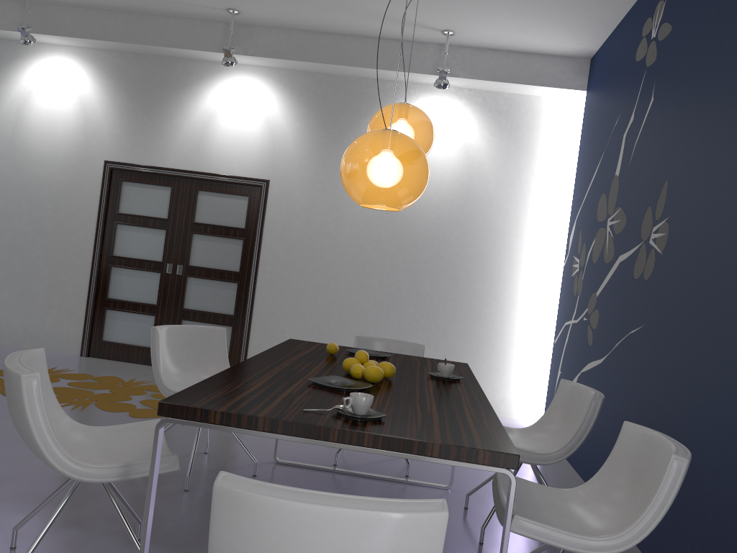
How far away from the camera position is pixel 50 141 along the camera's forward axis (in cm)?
670

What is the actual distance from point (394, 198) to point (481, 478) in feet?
8.28

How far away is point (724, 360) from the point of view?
271 cm

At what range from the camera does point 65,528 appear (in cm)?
276

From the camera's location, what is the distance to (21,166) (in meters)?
6.72

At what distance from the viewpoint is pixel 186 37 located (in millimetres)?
6277

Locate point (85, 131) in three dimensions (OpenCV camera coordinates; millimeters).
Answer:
(-2960, -1516, 6670)

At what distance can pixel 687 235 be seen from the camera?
3.26 meters

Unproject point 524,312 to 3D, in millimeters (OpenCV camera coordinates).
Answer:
(1541, 352, 6313)

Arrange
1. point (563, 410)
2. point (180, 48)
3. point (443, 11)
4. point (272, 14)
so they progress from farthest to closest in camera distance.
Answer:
point (180, 48) → point (272, 14) → point (443, 11) → point (563, 410)

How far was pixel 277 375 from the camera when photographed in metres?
2.70

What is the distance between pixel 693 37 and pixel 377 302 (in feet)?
12.2

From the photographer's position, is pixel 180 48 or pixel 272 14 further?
pixel 180 48

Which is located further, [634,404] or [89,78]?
[89,78]

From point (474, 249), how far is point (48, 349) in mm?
4547

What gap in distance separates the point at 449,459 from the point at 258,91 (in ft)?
17.7

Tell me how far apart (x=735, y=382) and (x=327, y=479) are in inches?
89.6

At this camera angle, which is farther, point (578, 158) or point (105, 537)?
point (578, 158)

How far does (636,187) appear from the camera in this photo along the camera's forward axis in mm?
4165

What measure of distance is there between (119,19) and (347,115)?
244 centimetres

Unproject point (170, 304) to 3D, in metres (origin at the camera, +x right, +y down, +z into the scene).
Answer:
(-2.06, 0.29, 6.62)

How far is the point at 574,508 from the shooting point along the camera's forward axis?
96.9 inches

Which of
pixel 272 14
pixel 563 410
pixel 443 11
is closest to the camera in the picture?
pixel 563 410
